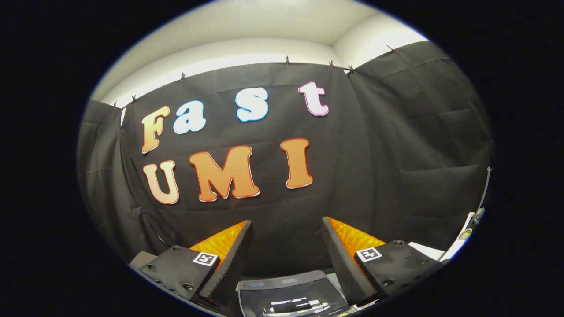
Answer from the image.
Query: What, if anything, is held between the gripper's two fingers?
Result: The gripper is not holding anything.
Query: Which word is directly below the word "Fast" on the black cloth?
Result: The word "UMI" is directly below it.
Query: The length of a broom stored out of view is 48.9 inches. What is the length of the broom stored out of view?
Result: The broom is 48.9 inches long.
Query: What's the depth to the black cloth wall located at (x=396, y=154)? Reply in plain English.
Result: About 76.4 cm from the camera.
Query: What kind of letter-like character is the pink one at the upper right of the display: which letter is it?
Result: T
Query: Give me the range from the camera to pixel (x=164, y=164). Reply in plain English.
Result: Its depth is about 69.1 cm.
